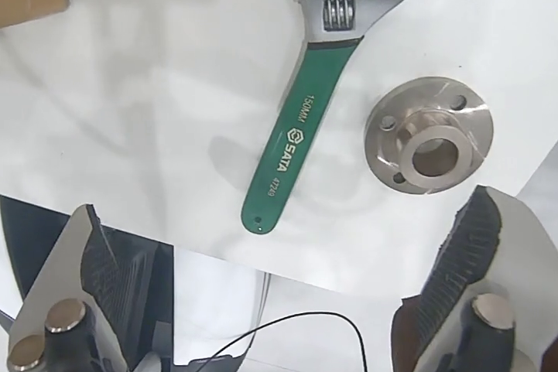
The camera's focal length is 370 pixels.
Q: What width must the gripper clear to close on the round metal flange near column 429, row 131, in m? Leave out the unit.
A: 0.057
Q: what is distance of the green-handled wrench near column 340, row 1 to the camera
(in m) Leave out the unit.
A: 0.139
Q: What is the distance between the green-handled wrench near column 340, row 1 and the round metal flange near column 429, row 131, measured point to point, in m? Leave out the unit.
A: 0.062
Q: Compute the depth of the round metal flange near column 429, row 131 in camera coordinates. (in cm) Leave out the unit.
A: 15.0
